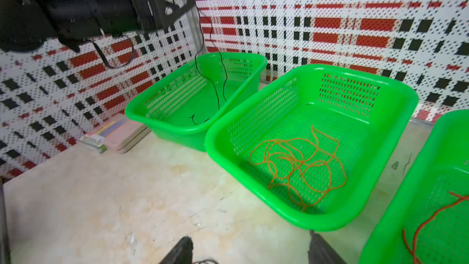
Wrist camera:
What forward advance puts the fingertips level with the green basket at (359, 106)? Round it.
~36 centimeters
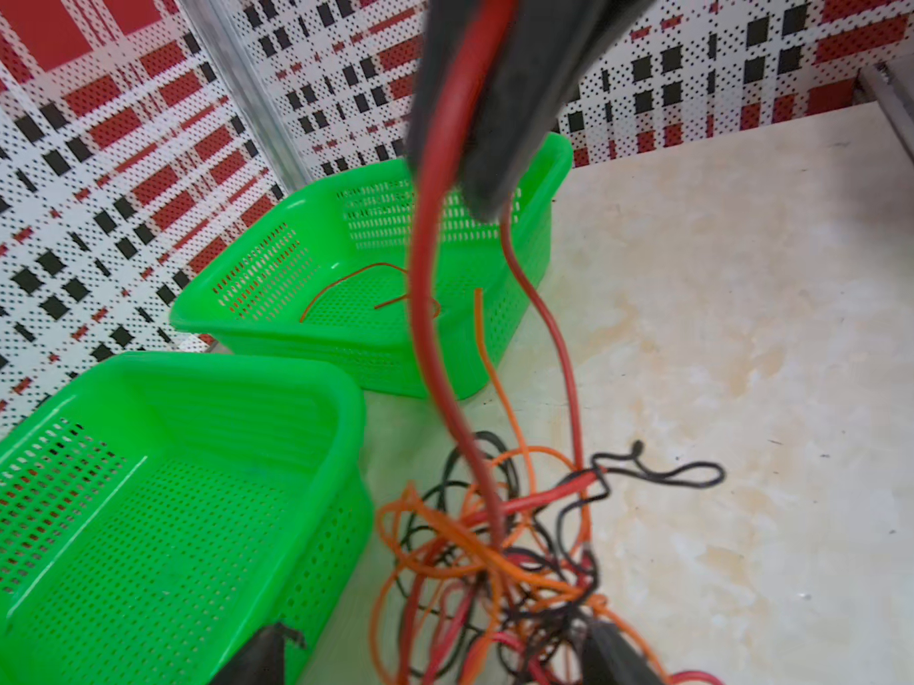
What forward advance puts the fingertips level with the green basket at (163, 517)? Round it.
~25 centimeters
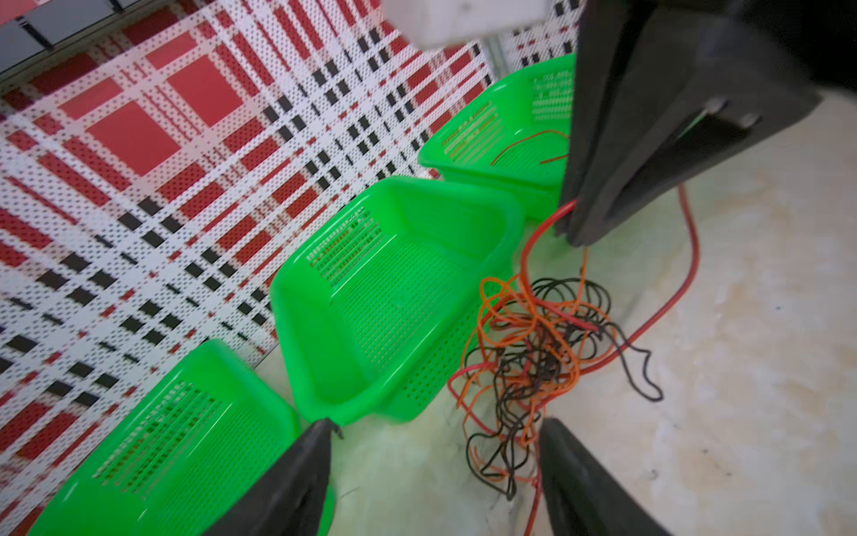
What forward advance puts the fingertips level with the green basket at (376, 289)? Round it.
~36 centimeters
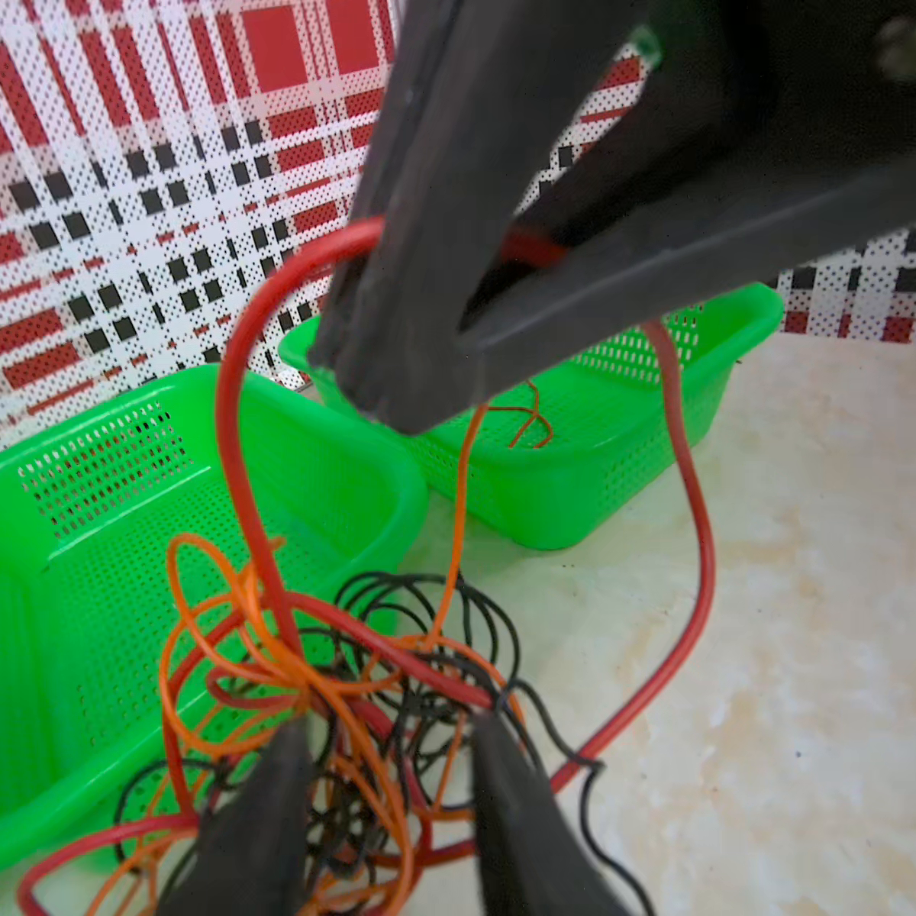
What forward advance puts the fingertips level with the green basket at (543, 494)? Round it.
~19 centimeters
